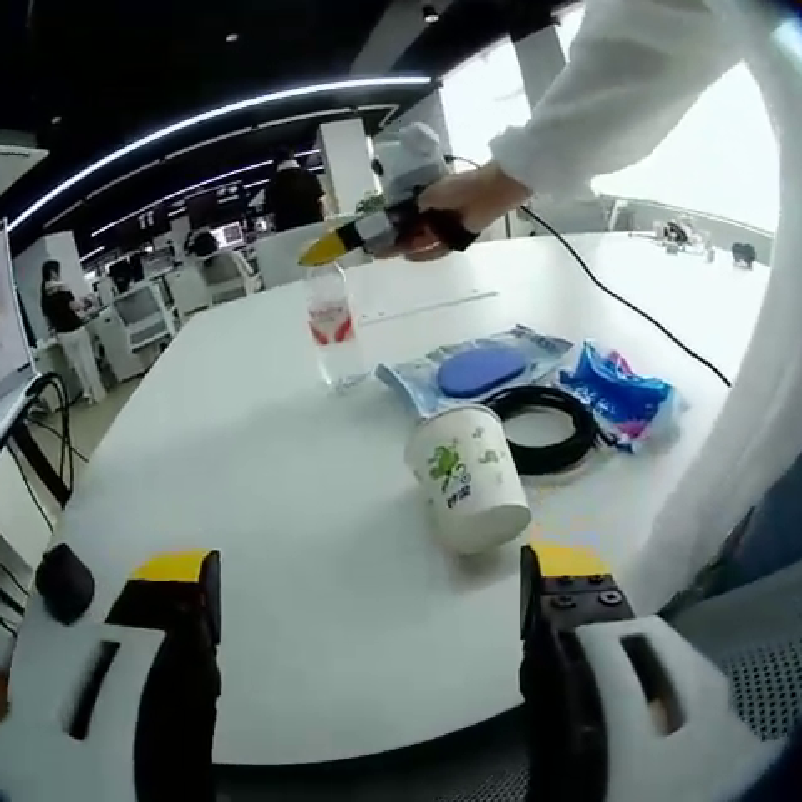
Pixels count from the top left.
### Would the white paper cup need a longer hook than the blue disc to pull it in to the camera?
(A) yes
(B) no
(B) no

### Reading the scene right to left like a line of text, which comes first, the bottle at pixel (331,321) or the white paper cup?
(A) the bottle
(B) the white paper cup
(B) the white paper cup

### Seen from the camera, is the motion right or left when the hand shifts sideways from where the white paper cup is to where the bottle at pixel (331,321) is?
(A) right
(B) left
(B) left

